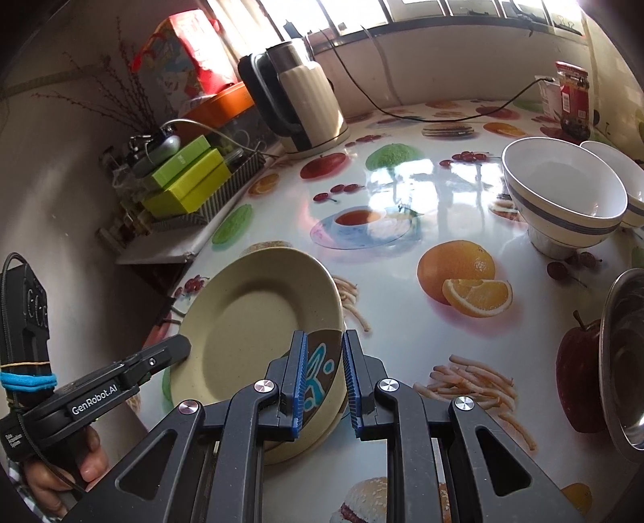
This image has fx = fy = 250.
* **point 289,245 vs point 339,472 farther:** point 289,245
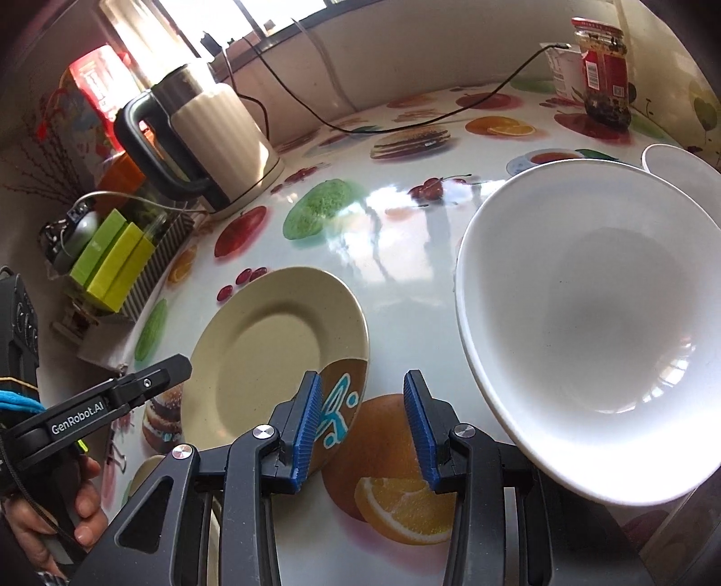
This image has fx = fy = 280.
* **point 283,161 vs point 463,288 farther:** point 283,161
